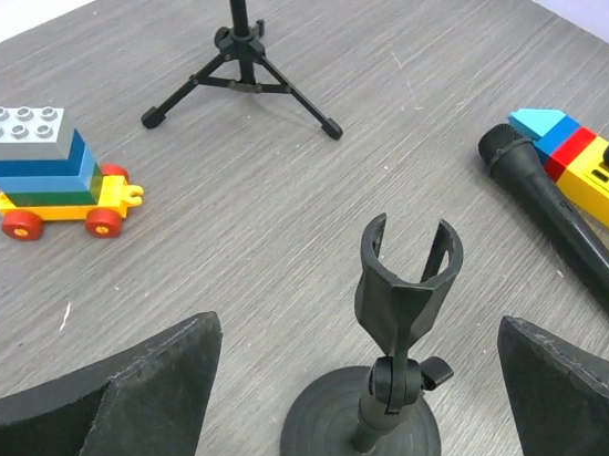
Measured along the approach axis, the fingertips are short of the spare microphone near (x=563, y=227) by 8.7 in.
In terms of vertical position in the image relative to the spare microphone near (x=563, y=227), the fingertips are further down.
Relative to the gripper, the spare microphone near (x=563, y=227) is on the right.
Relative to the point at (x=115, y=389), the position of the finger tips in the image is higher.
